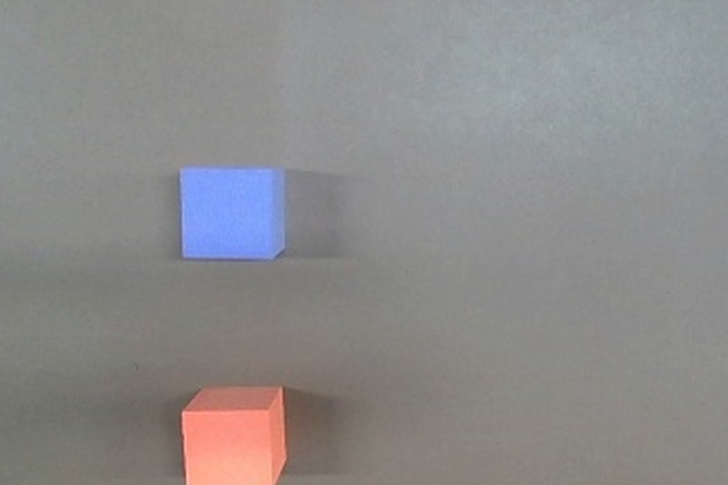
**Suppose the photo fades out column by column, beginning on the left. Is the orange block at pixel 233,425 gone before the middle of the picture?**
Yes

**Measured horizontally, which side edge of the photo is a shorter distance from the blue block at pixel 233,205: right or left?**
Left

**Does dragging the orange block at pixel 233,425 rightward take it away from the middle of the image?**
No

